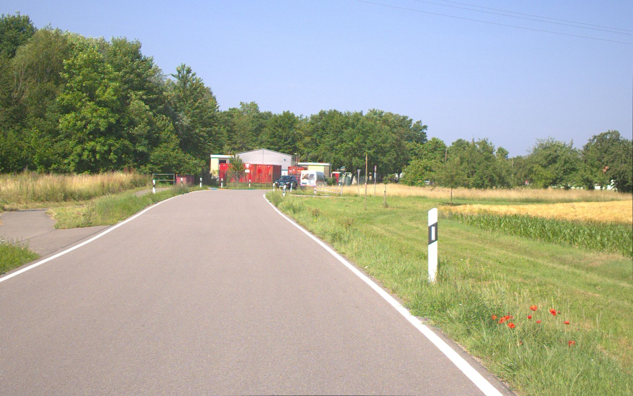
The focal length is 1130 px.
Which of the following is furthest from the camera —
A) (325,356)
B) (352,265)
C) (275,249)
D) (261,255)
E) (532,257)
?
(532,257)

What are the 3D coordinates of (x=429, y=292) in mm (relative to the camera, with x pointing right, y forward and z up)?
(1440, 14163, -1227)

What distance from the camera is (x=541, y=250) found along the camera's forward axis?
3657cm

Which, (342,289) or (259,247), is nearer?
(342,289)

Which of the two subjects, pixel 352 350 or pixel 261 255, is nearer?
pixel 352 350

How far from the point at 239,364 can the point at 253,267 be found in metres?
10.2

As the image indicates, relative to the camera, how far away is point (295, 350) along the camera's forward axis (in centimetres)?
1006

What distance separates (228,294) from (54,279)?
3.32m

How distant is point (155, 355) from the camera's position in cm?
987

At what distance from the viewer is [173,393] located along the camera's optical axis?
316 inches

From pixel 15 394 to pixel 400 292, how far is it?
317 inches

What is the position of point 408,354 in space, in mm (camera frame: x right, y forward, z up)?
(823, 9867, -1388)

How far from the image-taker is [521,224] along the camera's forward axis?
168 ft

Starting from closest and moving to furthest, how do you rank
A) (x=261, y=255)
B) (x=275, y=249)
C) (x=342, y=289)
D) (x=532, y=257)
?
(x=342, y=289) → (x=261, y=255) → (x=275, y=249) → (x=532, y=257)

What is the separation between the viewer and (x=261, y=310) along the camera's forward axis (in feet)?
43.1

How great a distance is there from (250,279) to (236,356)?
747 cm

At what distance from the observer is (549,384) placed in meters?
7.78

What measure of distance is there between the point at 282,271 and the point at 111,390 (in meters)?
10.5

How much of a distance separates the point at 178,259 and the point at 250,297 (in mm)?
6392

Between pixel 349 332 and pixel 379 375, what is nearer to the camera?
pixel 379 375

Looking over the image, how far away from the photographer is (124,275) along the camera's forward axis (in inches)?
687

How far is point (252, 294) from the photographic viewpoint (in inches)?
589

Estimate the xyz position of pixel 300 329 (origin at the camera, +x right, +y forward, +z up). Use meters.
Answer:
(-0.14, 11.57, -1.37)
